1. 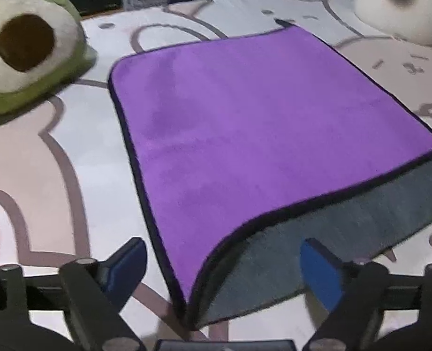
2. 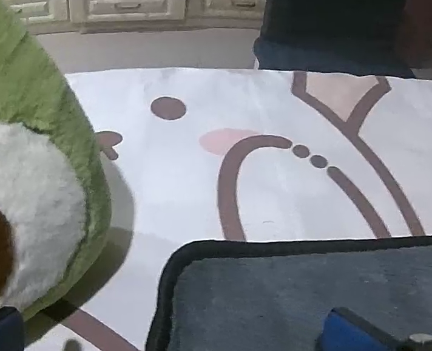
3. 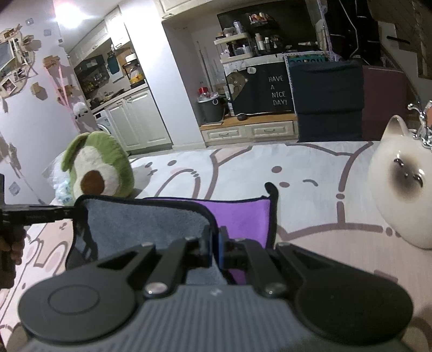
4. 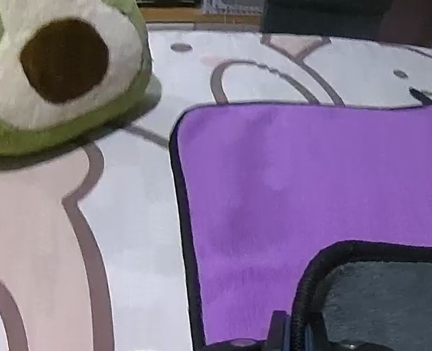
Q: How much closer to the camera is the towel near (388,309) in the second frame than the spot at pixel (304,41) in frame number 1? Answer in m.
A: 0.230
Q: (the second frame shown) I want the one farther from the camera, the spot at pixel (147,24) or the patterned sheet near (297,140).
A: spot at pixel (147,24)
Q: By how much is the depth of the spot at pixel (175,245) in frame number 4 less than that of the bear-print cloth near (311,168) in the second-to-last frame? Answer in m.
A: 0.048
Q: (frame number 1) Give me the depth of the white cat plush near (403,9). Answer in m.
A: 0.458
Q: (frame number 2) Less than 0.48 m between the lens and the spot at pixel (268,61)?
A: No
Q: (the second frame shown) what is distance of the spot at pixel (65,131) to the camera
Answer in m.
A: 0.168
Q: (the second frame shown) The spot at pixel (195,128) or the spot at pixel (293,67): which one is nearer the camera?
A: spot at pixel (195,128)
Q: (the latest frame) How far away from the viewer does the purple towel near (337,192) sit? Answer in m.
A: 0.321
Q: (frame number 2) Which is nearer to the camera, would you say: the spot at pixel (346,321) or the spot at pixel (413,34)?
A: spot at pixel (346,321)
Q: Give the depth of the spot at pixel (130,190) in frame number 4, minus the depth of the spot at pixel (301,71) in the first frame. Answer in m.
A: -0.070
